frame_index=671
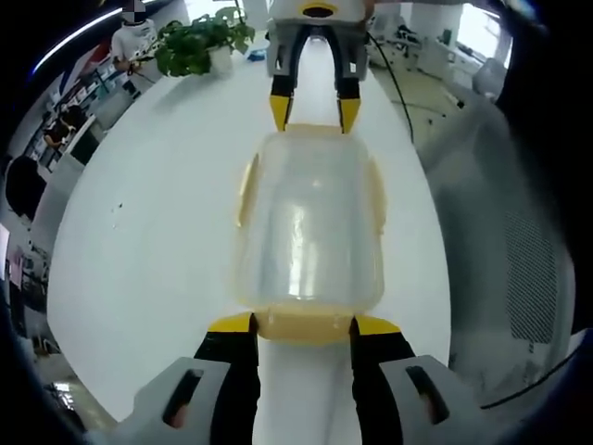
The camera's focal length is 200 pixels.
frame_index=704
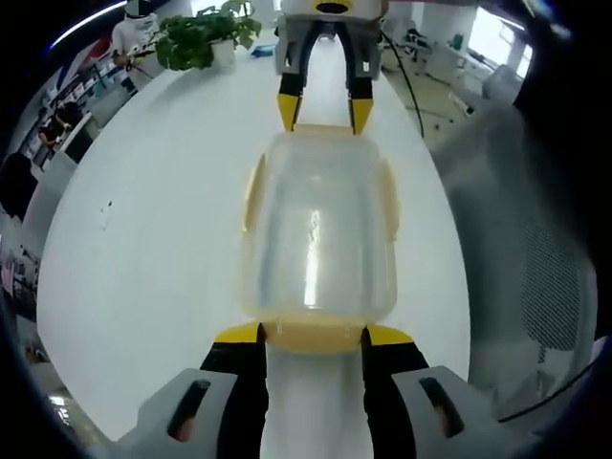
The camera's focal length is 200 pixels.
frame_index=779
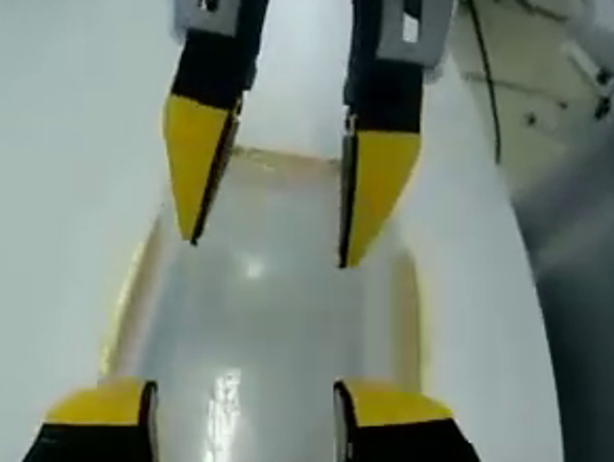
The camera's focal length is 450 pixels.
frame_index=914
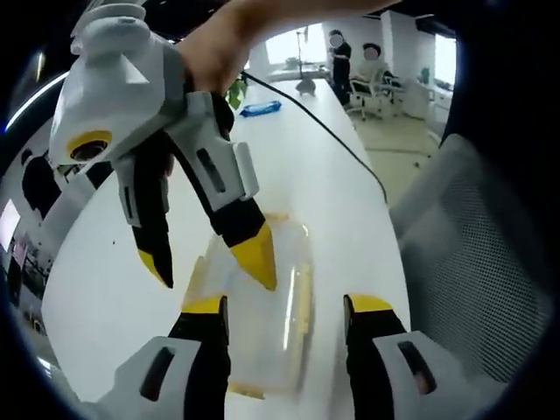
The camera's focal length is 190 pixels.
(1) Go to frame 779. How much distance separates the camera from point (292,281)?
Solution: 26.3cm.
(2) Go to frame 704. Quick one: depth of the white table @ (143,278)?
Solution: Approximately 19.3cm.
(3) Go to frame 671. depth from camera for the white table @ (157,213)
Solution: It's about 27.0cm away.
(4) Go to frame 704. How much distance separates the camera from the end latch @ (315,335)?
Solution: It's roughly 11.3cm from the lens.
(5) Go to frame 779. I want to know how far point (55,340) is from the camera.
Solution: About 20.9cm.
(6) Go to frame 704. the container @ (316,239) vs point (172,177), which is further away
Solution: Looks like point (172,177).
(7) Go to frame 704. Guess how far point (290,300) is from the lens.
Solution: 18.3cm from the camera.
